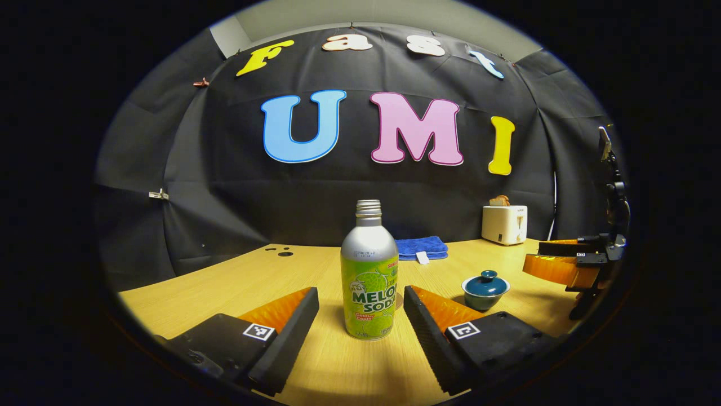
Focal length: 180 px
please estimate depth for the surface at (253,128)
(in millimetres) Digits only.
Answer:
551
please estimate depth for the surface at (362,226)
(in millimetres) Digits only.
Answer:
190
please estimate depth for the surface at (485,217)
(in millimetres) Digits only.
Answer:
634
